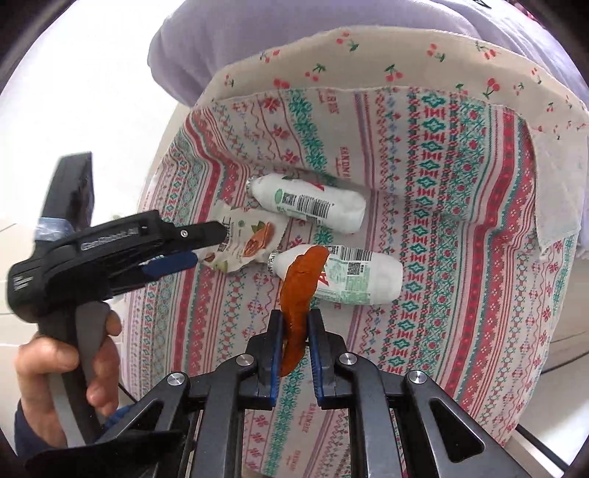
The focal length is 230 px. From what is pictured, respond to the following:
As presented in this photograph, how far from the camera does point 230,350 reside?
0.190m

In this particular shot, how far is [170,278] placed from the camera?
226 mm

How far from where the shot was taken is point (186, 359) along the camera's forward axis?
19.9 centimetres

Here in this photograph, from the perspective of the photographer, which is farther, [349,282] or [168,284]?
[168,284]

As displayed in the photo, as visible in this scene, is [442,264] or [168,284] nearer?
[442,264]

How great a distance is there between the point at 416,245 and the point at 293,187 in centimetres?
11.4

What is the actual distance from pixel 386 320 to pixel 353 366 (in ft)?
0.377

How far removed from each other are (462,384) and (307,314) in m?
0.171

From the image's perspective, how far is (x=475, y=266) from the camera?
5.91 inches

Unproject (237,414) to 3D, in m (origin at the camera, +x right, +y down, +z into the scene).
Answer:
(-0.015, 0.045, 0.049)

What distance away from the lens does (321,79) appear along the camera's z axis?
0.119 metres

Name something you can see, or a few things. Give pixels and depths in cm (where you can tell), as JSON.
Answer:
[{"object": "lilac fabric", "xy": [257, 33]}, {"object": "cloth", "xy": [459, 220], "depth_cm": 15.6}]

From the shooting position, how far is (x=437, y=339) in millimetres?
148

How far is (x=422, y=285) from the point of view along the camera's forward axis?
0.163m

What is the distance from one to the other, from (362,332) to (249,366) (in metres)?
0.125

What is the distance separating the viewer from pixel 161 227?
0.119 metres

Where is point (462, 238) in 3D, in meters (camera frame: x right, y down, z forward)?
(0.151, -0.010, 0.157)
